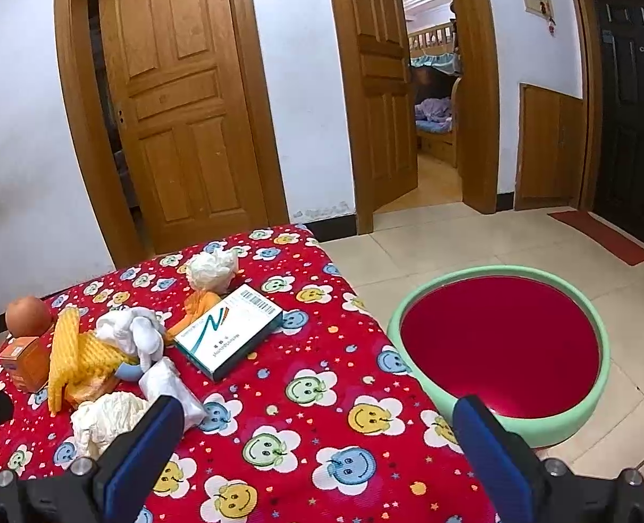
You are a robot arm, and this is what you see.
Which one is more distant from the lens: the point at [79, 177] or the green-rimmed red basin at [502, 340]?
The point at [79, 177]
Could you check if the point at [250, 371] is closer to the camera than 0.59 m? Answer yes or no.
Yes
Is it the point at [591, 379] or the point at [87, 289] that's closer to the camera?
The point at [591, 379]
